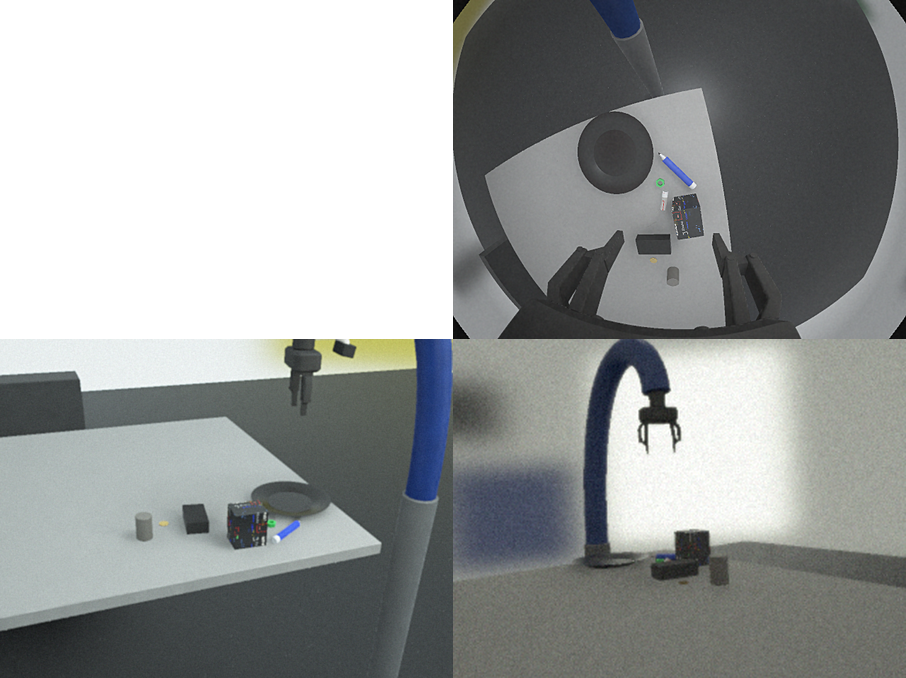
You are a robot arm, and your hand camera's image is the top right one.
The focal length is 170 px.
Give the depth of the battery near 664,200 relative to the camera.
Relative to the camera, the battery near 664,200 sits at a depth of 40.5 centimetres.

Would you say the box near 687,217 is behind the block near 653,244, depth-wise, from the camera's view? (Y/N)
N.

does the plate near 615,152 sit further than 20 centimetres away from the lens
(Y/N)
Y.

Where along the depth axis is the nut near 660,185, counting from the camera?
In camera coordinates, the nut near 660,185 has a depth of 40.5 centimetres.

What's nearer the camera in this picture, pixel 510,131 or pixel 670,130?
Looking at pixel 510,131 and pixel 670,130, what sits nearer the lens is pixel 670,130.

